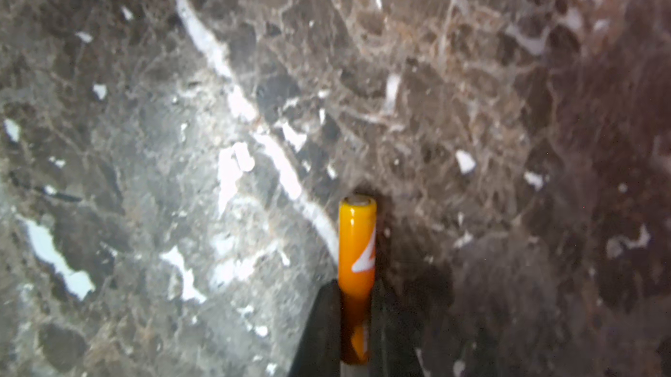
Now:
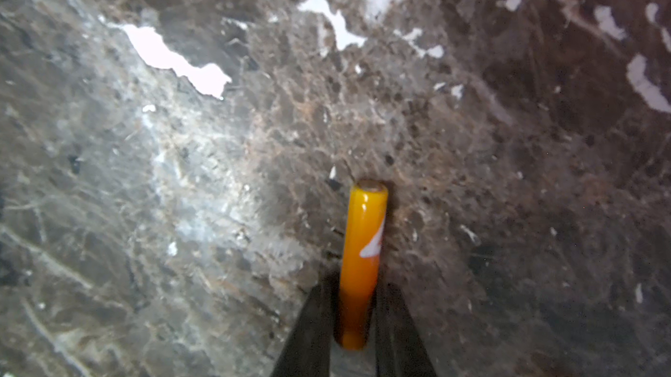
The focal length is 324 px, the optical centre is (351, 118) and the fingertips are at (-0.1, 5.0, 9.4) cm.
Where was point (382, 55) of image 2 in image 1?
[216, 316]
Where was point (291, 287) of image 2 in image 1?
out of view
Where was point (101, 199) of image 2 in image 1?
out of view
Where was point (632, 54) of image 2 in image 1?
out of view
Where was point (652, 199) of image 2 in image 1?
out of view
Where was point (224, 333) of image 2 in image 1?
out of view
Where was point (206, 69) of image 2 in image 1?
[78, 274]
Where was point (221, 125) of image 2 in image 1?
[78, 321]
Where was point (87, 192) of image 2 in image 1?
out of view
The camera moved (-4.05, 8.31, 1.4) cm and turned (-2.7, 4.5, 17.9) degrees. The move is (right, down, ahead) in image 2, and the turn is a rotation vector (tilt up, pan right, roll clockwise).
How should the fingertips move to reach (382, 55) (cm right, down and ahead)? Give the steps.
Same point in image 1: (216, 316)
Lens distortion: small
Corrected for the turn = (216, 316) rotated by (2.7, -4.5, -17.9) degrees = (256, 336)
Parallax in y = 336 - 55 = 281 px
Pixels from centre = 336 - 118 = 218 px
Depth = (focal length * move down - pixels from centre * move ahead) / parallax = (324 * 8.31 - 218 * 1.4) / 281 = (2692.44 - 305.2) / 281 = 2387.24 / 281 = 8.5 cm
Right of the camera = (x - centre x) * depth / focal length = (382 - 351) * 8.5 / 324 = 0.8 cm
Down from the camera = (y - centre y) * depth / focal length = (55 - 118) * 8.5 / 324 = -1.7 cm
From the fingertips = (right, down, depth) - fingertips = (0.8, -1.7, 8.5) - (-0.1, 5.0, 9.4) = (0.9, -6.7, -0.9) cm
If I closed now, would that point be between the fingertips? no
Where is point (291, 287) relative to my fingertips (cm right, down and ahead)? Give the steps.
Same point in image 1: out of view, so can't triangulate
Estimated depth: about 9.7 cm
Right of the camera: about -1.8 cm
Down from the camera: about 4.8 cm
From the fingertips = (right, down, depth) - fingertips = (-1.8, 4.8, 9.7) - (-0.1, 5.0, 9.4) = (-1.7, -0.2, 0.3) cm
If I closed now, would that point be between the fingertips? yes
